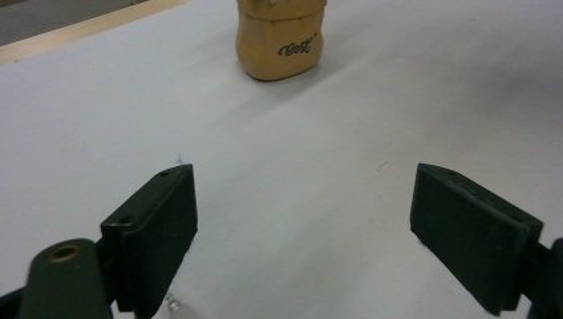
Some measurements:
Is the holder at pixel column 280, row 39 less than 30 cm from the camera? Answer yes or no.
yes
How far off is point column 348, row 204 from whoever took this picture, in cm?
19.0
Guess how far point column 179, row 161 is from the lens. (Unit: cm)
21.4
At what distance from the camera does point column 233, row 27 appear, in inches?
13.6
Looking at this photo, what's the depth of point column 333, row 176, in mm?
205
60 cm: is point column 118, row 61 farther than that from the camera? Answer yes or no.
no
